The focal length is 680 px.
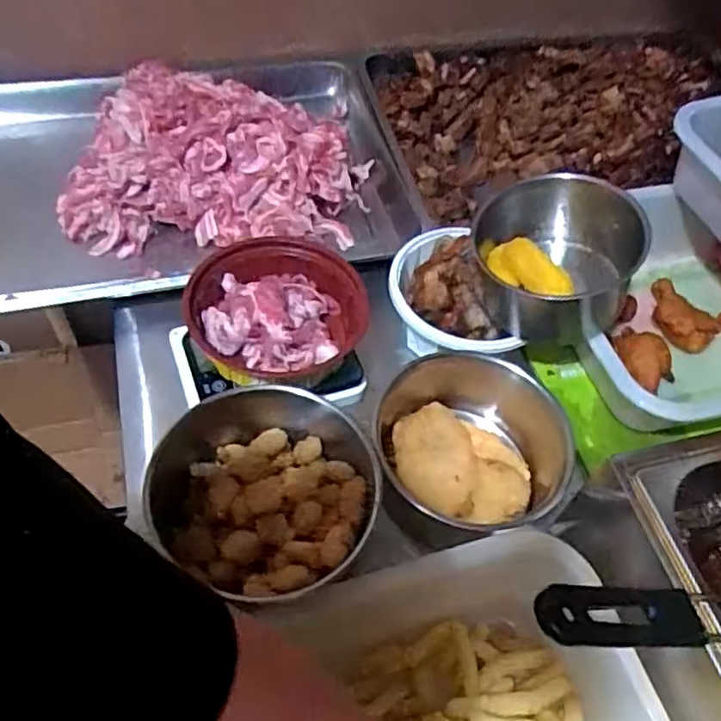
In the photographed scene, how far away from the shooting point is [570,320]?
0.614 metres

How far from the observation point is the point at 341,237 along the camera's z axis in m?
0.829

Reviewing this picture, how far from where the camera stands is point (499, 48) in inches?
36.37

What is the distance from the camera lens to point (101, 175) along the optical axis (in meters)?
0.762

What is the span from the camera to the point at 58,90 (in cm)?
87.1

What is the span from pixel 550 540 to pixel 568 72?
664mm

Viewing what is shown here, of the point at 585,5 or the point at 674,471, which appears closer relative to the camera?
the point at 674,471

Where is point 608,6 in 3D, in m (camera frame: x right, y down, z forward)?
(0.346, -0.493, 0.949)

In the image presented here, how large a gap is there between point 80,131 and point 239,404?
0.496 meters

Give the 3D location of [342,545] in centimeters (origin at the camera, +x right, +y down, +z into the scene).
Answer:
(-1.4, 14.7, 54.1)

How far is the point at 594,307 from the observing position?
60.2 centimetres

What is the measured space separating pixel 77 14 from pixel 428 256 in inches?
22.27

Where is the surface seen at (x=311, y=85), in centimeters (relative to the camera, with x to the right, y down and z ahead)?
(-7.3, -41.3, 102.5)

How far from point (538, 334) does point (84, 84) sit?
0.656 meters

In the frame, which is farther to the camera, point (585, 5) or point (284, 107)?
point (585, 5)

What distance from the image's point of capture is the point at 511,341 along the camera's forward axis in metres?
0.669

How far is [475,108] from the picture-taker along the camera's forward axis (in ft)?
3.163

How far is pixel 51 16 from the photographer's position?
88.8 cm

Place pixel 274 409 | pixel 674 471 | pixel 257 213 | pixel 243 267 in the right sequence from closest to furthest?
pixel 674 471 < pixel 274 409 < pixel 243 267 < pixel 257 213

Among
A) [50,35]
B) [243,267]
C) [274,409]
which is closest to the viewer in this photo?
[274,409]

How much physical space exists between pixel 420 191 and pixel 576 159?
0.699 feet

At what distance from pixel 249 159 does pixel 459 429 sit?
1.305ft

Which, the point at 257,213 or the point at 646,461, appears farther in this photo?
the point at 257,213
